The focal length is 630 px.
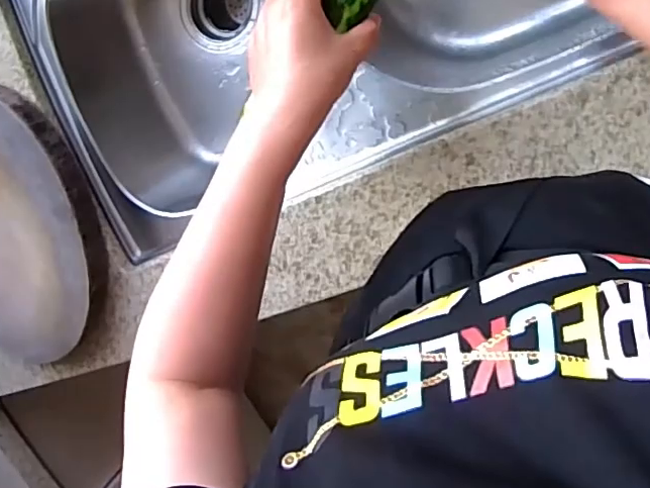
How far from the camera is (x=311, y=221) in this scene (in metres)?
0.60

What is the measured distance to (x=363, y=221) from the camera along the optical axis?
58.0 cm

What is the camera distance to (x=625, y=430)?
0.587 feet

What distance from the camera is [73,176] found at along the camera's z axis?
0.66m

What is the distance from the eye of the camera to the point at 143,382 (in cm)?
37.9

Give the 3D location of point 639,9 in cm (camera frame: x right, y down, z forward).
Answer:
(19.4, -14.5, 33.3)

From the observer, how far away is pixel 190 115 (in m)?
0.80

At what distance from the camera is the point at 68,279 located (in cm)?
69.3

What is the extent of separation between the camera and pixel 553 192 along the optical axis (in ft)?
1.31

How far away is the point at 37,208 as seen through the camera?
0.67 metres
